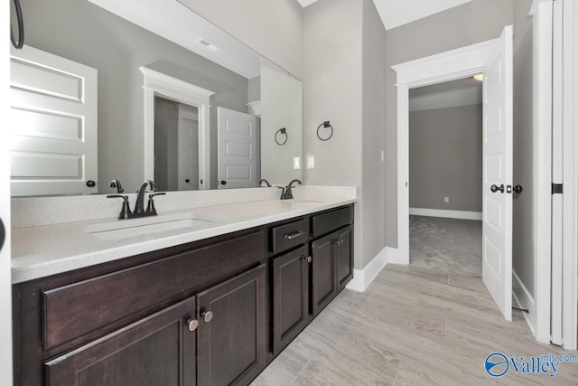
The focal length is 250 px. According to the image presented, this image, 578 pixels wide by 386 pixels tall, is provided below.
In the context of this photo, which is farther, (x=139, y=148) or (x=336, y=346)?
(x=336, y=346)

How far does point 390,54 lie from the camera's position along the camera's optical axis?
2932mm

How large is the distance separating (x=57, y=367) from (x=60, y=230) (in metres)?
0.49

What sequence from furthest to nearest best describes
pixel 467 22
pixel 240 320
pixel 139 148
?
pixel 467 22
pixel 139 148
pixel 240 320

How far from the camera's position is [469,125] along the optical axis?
572 cm

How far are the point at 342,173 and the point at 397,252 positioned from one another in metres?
1.31

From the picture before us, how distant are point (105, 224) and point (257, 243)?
0.65 meters

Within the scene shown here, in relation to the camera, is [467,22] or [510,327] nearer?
[510,327]

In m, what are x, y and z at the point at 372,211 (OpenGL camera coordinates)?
(0.86, -0.19, -2.52)

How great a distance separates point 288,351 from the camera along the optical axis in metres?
1.45

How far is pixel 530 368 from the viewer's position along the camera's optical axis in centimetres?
132

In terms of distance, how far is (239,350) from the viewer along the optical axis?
1.05m

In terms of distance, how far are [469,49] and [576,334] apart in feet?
8.16

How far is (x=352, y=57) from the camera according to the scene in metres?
2.24

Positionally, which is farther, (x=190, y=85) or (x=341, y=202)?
(x=341, y=202)

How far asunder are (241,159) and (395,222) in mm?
2015

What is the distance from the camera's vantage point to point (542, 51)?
1.47m

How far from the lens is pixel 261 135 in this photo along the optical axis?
2.05 meters

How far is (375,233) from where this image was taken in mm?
2609

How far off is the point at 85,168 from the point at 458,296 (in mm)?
2741

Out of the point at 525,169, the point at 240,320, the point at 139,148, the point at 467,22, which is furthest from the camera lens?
the point at 467,22

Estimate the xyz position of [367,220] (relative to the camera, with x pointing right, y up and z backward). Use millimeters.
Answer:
(755, -262, -2373)

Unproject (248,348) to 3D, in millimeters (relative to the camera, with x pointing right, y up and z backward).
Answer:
(-181, -699, -1105)
